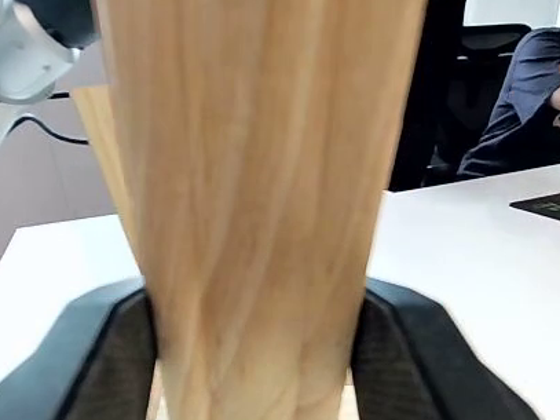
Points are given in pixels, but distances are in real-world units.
range point (117, 25) to point (116, 401) - 2.4 in.
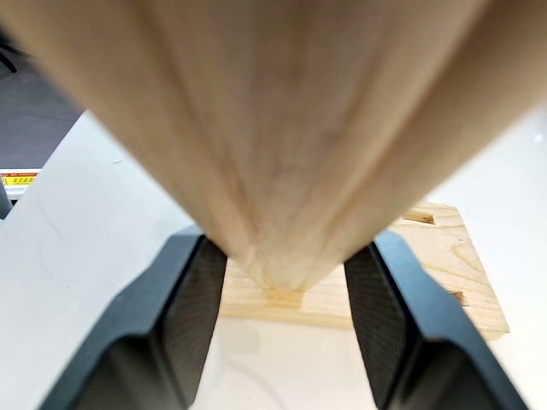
range point (462, 272) to point (345, 252) - 5.3 in.
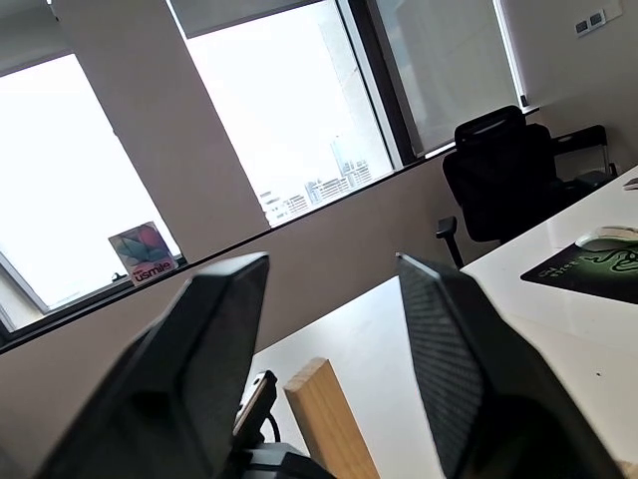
range point (388, 284) to point (273, 199) - 48.4 in.
